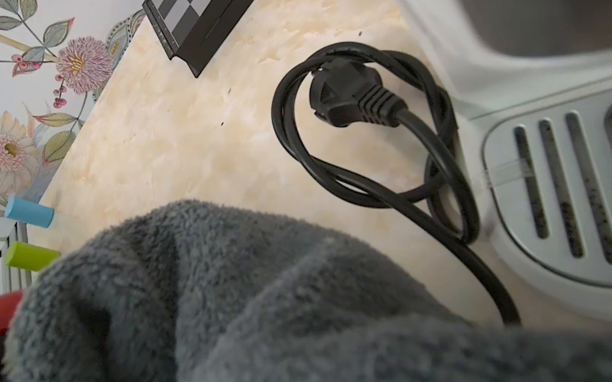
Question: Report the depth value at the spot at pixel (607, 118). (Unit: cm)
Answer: around 17cm

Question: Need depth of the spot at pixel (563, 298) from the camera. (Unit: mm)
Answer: around 163mm

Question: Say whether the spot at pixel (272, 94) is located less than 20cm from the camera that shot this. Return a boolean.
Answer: false

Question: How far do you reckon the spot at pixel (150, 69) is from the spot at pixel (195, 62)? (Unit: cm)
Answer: around 13cm

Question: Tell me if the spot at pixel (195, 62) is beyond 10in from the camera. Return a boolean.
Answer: true

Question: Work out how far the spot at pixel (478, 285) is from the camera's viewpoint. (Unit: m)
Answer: around 0.20m

